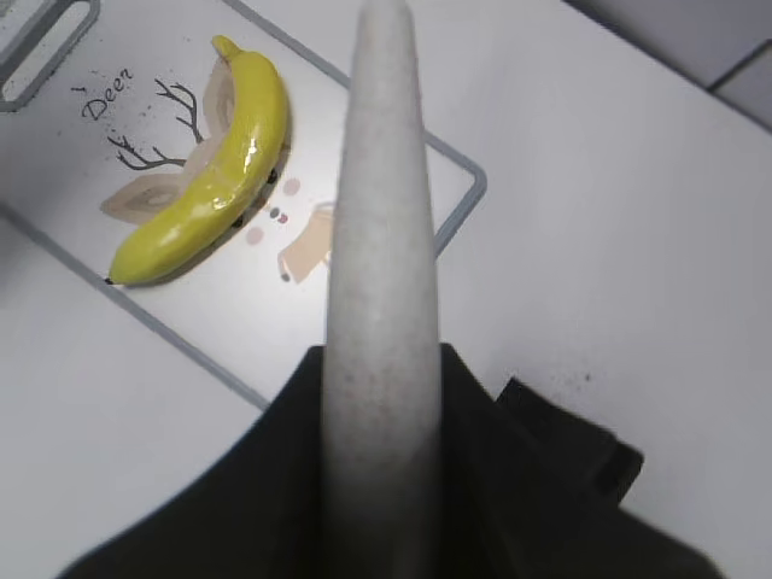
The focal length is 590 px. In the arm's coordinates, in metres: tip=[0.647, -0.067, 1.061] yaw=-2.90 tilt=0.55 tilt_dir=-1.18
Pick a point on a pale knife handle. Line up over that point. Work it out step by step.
Pale knife handle: pixel (382, 241)
Spot straight below the gripper: (382, 391)
Error right in the image ≈ 0.003 m
Error up in the image ≈ 0.026 m
Image right, in the arm's axes = (cos(yaw), sin(yaw)) = (cos(-2.90), sin(-2.90)) = (-0.971, -0.239)
Image up, in the arm's axes = (-sin(yaw), cos(yaw)) = (0.239, -0.971)
Move = error right × image right + error up × image up = 0.003 × (-0.971, -0.239) + 0.026 × (0.239, -0.971) = (0.003, -0.026) m
New position = tip + move = (0.647, -0.067) + (0.003, -0.026) = (0.650, -0.093) m
Length of the move = √(0.003² + (-0.026)²) = 0.026 m
Already lined up (within 0.02 m)? 0.026 ≥ 0.02, so no
